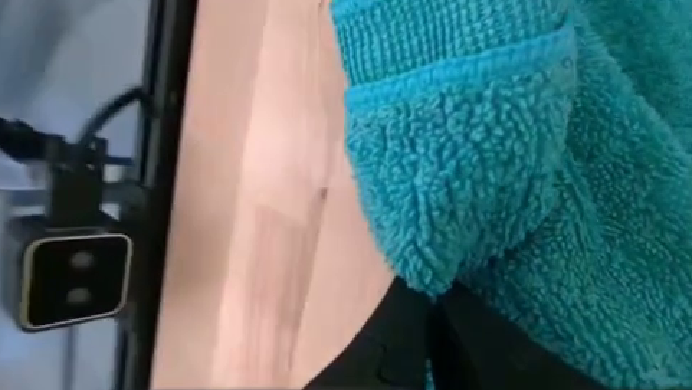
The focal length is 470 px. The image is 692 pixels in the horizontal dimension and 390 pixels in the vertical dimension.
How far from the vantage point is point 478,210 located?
91mm

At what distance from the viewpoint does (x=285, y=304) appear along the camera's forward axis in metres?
0.197

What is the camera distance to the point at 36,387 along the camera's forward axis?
36.4cm

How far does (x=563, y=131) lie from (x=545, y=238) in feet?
0.078

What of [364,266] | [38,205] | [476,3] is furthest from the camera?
[38,205]

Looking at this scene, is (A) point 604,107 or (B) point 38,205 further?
(B) point 38,205

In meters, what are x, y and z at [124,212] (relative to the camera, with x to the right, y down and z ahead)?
(-0.111, 0.009, 0.246)

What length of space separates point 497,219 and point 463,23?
39mm

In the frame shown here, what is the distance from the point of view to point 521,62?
0.277ft

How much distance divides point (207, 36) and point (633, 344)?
200 mm

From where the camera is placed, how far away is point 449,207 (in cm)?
8.9

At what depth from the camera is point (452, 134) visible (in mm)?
87

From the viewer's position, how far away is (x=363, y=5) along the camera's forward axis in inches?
3.87

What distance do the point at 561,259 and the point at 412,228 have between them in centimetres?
3.5

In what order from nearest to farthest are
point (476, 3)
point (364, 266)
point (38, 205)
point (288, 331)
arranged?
point (476, 3), point (364, 266), point (288, 331), point (38, 205)

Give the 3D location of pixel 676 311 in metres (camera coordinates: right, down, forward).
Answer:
(0.071, 0.025, 0.093)

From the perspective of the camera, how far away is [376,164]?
0.096 m

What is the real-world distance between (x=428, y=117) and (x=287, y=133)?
108 mm

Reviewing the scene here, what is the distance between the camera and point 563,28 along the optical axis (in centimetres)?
8.4

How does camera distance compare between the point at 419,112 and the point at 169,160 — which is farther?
the point at 169,160

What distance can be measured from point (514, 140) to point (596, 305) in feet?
0.137

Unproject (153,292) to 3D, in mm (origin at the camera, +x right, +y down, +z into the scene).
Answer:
(-101, 52, 254)

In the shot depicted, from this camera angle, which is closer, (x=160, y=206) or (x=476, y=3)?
(x=476, y=3)
